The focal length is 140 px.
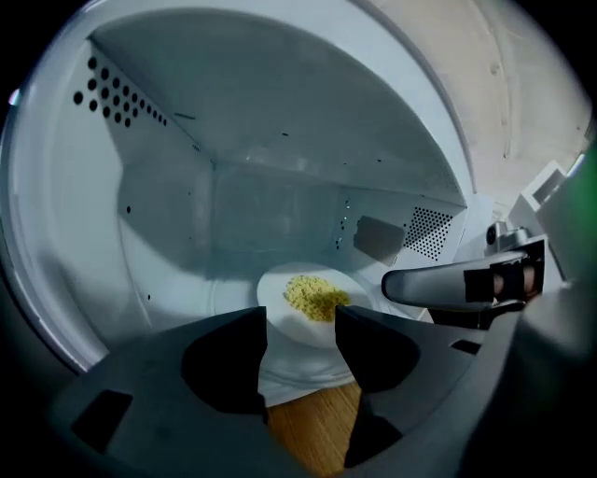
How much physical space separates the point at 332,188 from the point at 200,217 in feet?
0.891

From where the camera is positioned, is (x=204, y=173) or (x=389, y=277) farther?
(x=204, y=173)

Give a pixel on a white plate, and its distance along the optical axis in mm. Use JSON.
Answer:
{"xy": [297, 327], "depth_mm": 134}

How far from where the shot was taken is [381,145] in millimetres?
112

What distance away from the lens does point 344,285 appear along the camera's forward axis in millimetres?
210

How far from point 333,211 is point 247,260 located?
0.736ft

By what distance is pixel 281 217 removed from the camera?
0.293 meters

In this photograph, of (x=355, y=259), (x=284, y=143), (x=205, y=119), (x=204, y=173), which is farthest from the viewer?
(x=355, y=259)

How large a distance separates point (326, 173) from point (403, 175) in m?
0.132

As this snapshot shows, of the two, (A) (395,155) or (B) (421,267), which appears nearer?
(A) (395,155)

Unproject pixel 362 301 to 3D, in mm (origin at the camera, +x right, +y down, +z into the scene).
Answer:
(88, 90, 183)

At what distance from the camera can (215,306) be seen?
14.0 centimetres

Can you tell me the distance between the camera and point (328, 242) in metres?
0.356

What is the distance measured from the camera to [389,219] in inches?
8.62

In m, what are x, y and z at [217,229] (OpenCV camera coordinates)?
(-0.158, -0.017, 0.244)

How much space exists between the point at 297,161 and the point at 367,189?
15.1 centimetres

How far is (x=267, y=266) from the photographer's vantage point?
0.247 meters

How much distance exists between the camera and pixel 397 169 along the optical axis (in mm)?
145
